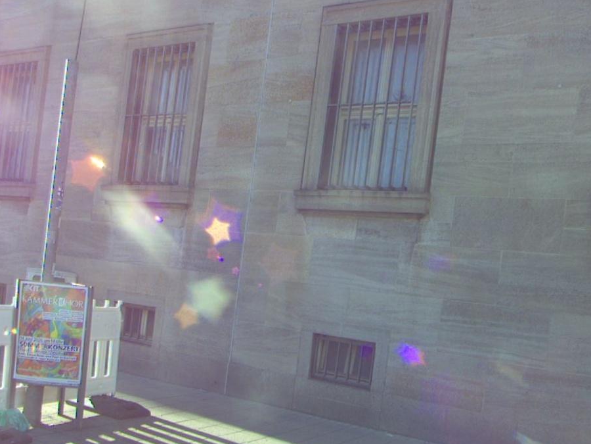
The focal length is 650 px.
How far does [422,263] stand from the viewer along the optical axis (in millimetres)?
7158

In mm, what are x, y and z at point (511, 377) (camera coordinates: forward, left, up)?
(6489, -2201, -1520)

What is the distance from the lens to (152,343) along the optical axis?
900 cm

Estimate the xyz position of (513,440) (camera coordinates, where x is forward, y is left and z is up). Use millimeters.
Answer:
(6330, -2184, -2102)

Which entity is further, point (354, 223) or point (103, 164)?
point (103, 164)

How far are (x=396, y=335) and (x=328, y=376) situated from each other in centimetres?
107

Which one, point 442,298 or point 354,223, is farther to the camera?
point 354,223

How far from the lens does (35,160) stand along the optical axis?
1073cm

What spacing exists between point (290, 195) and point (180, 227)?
1.74 meters

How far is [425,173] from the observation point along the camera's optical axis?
7259 mm

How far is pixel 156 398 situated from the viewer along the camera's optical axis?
745 cm

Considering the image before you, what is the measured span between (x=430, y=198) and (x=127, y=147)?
481cm

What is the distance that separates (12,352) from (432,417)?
4.25 metres

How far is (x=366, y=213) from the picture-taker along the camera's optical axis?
751 cm

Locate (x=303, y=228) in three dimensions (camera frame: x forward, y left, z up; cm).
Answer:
(800, -9, -8)

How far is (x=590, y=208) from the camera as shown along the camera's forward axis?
21.0ft

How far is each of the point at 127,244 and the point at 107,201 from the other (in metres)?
0.71

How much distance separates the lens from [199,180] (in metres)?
8.92

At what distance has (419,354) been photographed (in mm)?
7003

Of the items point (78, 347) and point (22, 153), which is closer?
point (78, 347)

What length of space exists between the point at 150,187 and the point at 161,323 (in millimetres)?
2014

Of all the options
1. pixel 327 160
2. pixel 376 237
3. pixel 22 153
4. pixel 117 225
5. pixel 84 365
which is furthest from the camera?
pixel 22 153

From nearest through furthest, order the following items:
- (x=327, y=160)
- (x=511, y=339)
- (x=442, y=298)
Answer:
1. (x=511, y=339)
2. (x=442, y=298)
3. (x=327, y=160)
